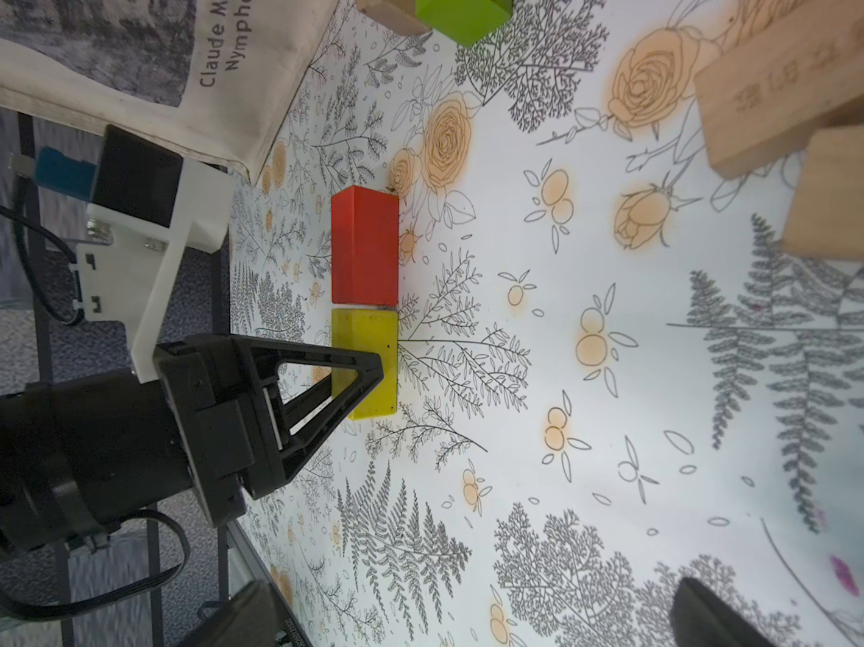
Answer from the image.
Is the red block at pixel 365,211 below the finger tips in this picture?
No.
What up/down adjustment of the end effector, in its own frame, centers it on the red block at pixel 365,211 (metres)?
The gripper's vertical error to the red block at pixel 365,211, expressed in its own frame, is 0.059 m up.
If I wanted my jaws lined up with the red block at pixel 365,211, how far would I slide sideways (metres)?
For the red block at pixel 365,211: 0.058 m left.
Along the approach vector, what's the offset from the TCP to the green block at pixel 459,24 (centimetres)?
That'd be 15.9 cm.
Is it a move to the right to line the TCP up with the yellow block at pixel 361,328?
no
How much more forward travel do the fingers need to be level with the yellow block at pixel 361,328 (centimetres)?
That'd be 15.4 cm.
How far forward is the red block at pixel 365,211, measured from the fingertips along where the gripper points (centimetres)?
It's 17.8 cm.
